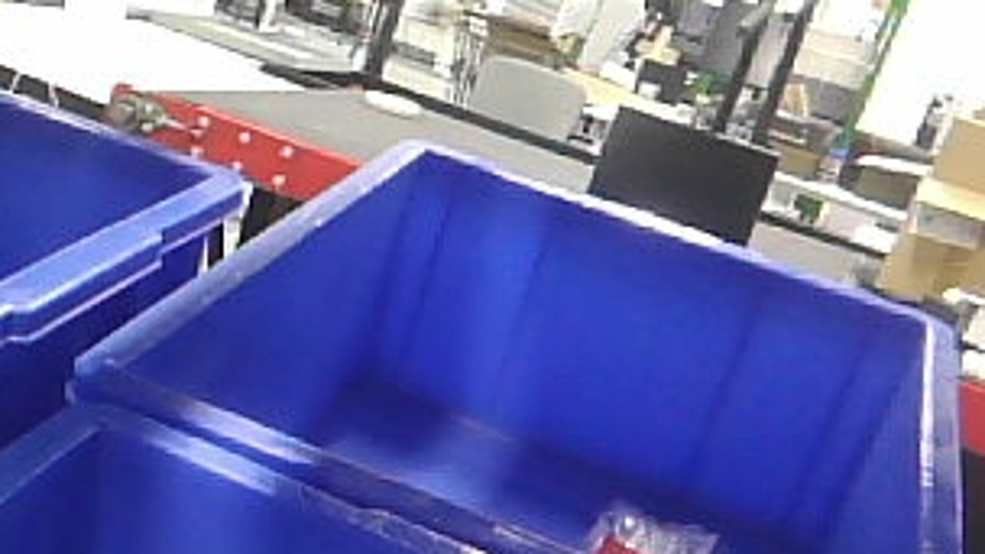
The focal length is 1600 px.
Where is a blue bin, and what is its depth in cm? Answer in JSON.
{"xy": [484, 354], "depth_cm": 111.4}
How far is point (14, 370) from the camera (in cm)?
62.0
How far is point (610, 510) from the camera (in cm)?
103.5
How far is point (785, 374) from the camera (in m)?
1.04
